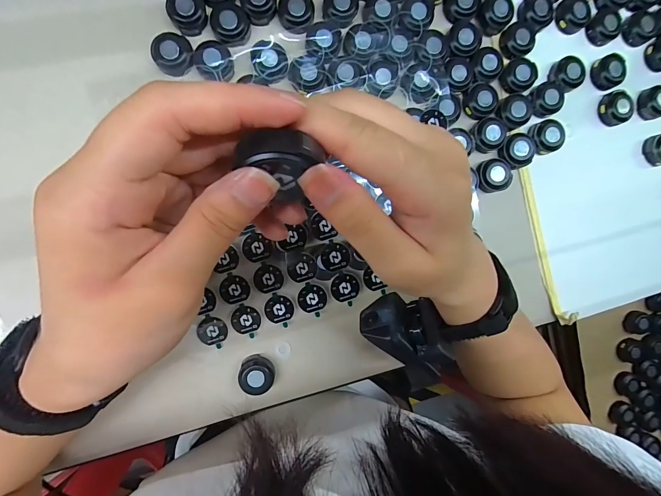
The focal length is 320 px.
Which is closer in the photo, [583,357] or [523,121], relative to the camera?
[523,121]

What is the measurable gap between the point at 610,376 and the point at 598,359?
0.03m

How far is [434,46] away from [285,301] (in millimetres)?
254

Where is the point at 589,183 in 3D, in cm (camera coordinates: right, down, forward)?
(27.9, -7.0, 34.4)

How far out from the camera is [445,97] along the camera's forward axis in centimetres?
27.7

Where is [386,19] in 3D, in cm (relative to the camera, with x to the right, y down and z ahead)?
(4.7, -19.2, 26.8)

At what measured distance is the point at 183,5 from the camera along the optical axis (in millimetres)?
245

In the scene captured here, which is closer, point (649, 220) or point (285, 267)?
point (285, 267)

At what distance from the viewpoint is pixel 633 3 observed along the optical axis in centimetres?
30.6

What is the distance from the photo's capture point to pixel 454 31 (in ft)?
0.91

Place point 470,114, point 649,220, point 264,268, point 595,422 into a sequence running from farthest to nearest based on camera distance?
1. point 595,422
2. point 649,220
3. point 470,114
4. point 264,268

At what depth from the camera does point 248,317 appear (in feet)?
0.88

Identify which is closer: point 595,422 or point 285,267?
point 285,267

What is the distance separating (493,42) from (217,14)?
0.24 m

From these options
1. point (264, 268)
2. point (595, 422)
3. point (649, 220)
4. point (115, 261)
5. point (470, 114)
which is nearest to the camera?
point (115, 261)

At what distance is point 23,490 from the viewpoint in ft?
0.66

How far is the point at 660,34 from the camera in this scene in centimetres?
30.8

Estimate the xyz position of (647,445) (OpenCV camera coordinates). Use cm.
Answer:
(42.2, 26.3, 42.5)

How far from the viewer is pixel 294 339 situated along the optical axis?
27.5 centimetres

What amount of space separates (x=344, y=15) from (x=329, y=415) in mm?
342

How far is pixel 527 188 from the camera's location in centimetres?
29.9

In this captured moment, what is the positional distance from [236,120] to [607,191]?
1.311 feet

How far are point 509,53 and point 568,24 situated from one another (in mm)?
63
